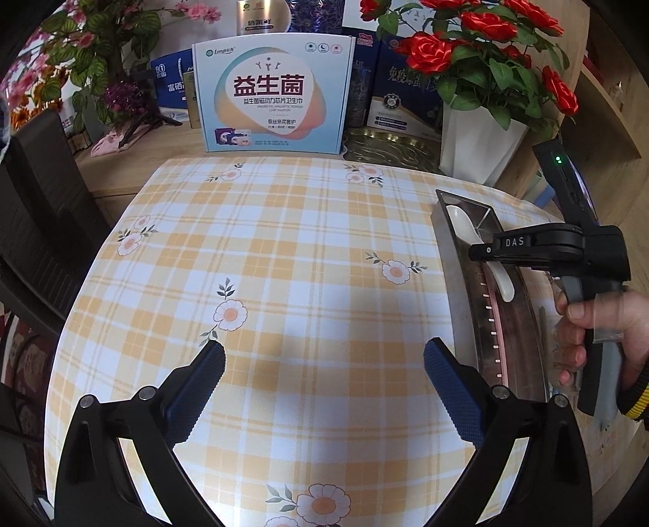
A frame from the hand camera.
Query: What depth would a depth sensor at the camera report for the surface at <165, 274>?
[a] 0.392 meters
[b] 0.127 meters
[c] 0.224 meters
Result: c
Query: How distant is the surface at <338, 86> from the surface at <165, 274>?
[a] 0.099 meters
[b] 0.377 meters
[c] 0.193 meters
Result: b
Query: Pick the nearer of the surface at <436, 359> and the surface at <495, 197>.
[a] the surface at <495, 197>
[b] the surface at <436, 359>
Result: b
